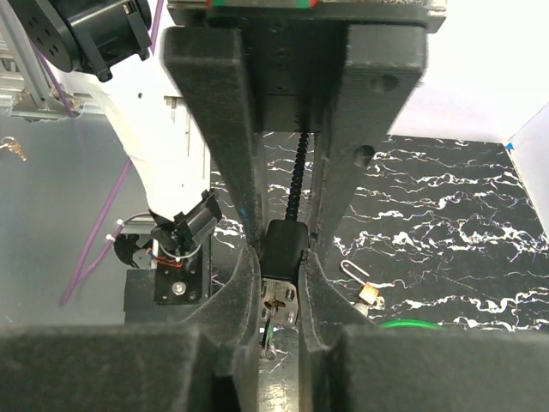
How far would I have to move to get from the surface at <28, 50> to the surface at <388, 232> in a straight line, in inches? No need to be exact. Number only.
27
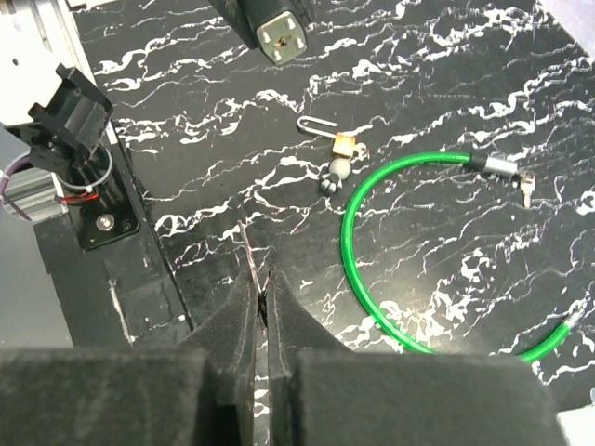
How far would I have to move to get from the surface at <576, 257> to the surface at <257, 235> in a straight line, in inches? No need to be exact. Number only.
16
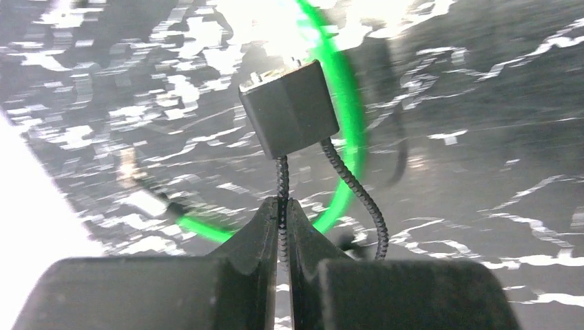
How far would I have to move to get from the surface at <52, 40> to the surface at <183, 127> in a straight line, in inches? No need to be exact. Number only.
6
